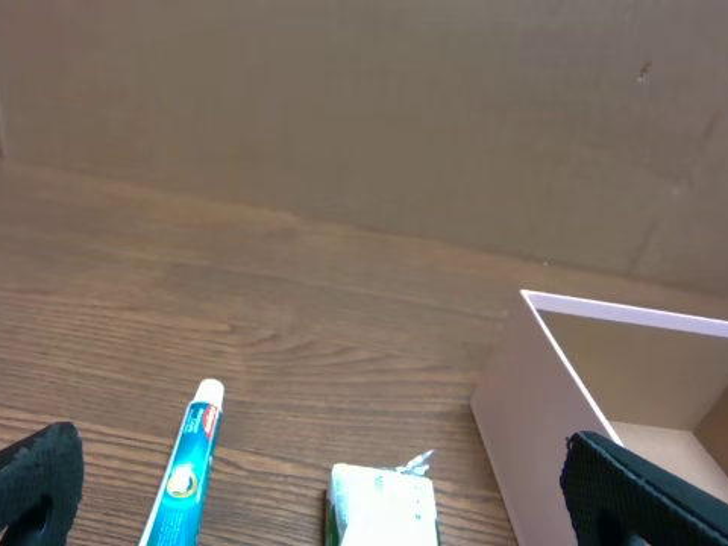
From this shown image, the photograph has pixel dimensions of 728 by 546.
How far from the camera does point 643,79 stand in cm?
54.1

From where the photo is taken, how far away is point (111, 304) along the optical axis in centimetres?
38.4

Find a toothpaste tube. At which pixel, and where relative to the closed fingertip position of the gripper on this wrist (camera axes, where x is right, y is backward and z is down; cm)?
(188, 464), offset (-8.5, -16.0, 6.8)

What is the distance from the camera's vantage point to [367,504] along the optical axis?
250 millimetres

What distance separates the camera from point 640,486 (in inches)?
3.03

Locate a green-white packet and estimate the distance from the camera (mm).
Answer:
[378,508], 249 mm

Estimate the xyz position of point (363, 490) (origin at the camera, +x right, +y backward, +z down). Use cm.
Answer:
(-0.1, -25.6, 11.3)

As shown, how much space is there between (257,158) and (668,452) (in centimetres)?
48.8

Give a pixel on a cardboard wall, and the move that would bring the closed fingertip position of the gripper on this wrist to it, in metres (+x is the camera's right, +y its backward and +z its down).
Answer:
(325, 123), offset (-0.037, -0.466, -0.204)

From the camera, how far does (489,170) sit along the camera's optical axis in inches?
23.24

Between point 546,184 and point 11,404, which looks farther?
point 546,184

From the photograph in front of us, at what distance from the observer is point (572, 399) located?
25.6cm

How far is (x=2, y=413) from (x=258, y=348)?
17.1 centimetres

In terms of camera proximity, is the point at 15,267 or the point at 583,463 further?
the point at 15,267

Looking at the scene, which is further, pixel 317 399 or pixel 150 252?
pixel 150 252

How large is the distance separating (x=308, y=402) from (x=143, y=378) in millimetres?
114

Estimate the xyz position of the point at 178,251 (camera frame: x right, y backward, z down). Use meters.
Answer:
(-0.185, -0.478, -0.022)

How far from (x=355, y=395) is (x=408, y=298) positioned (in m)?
0.159

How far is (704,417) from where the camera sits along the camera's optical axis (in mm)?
397

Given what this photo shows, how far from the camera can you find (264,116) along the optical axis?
0.557 metres
